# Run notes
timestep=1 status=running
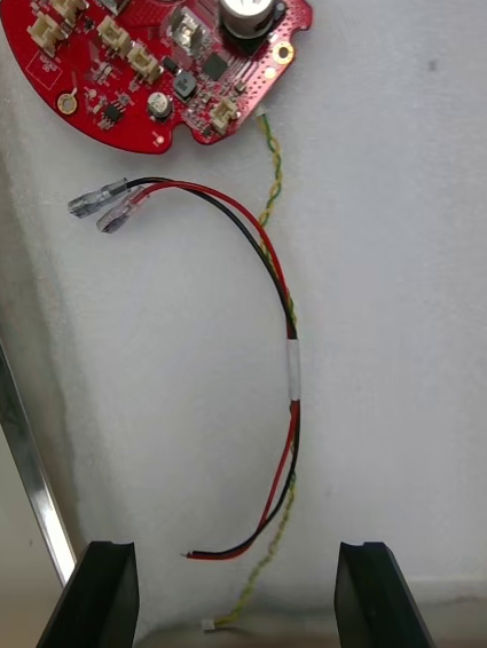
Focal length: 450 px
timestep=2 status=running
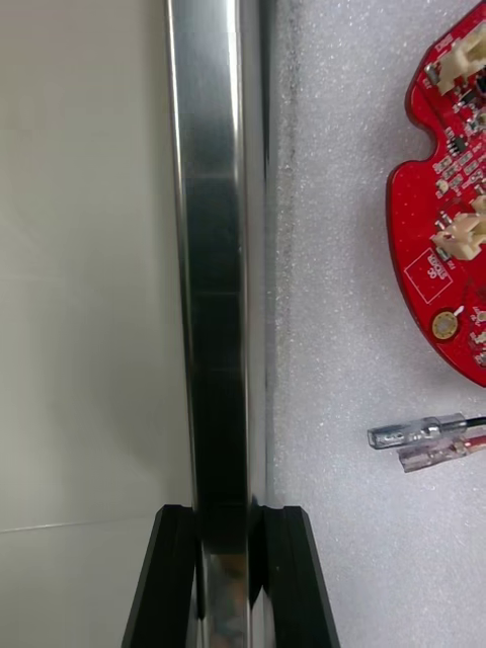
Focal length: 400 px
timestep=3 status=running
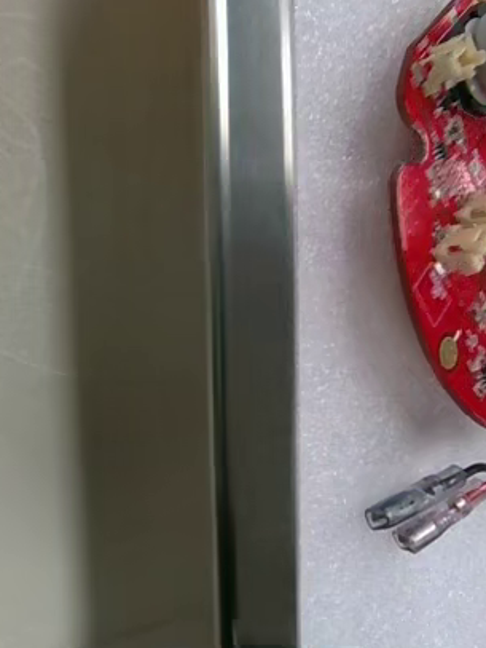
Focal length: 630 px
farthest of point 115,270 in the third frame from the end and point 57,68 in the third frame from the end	Point 115,270 in the third frame from the end
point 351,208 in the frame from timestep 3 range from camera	14.5 cm
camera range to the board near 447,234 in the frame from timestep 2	8.4 cm
